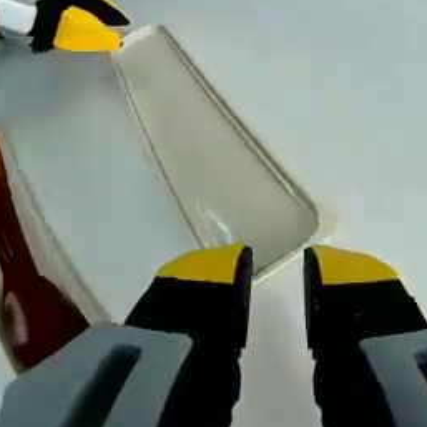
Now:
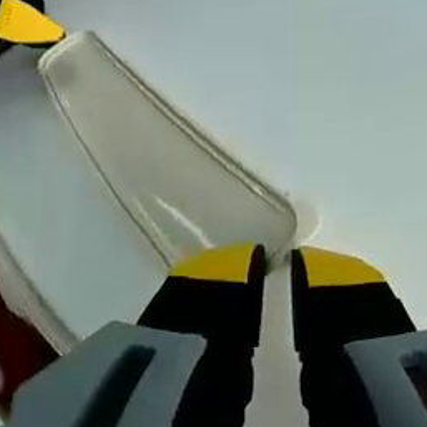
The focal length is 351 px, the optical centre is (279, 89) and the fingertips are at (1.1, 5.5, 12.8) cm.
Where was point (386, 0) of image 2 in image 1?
[423, 29]
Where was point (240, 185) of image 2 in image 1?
[275, 183]
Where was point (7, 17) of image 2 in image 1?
[67, 29]
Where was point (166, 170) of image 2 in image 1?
[211, 167]
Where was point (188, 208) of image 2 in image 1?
[225, 202]
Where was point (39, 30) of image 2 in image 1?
[97, 42]
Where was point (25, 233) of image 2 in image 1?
[67, 209]
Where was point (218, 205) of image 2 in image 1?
[252, 201]
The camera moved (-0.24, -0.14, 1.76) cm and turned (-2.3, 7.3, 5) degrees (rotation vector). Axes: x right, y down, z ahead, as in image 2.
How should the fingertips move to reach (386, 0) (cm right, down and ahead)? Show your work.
In image 1: (423, 29)
Lens distortion: too large to triangulate
Estimated depth ~ 23.7 cm
Right of the camera ~ 7.6 cm
Down from the camera ~ -6.4 cm
From the fingertips = (right, down, depth) - fingertips = (7.6, -6.4, 23.7) - (1.1, 5.5, 12.8) = (6.5, -11.9, 10.9) cm
Between the fingers? no
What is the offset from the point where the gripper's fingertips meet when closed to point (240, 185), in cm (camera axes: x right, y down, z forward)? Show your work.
In image 1: (275, 183)
Lens distortion: too large to triangulate
Estimated depth ~ 14.9 cm
Right of the camera = (x - centre x) * depth / focal length = (240 - 279) * 14.9 / 351 = -1.7 cm
Down from the camera = (y - centre y) * depth / focal length = (185 - 89) * 14.9 / 351 = 4.1 cm
From the fingertips = (right, down, depth) - fingertips = (-1.7, 4.1, 14.9) - (1.1, 5.5, 12.8) = (-2.8, -1.4, 2.1) cm
Between the fingers? no
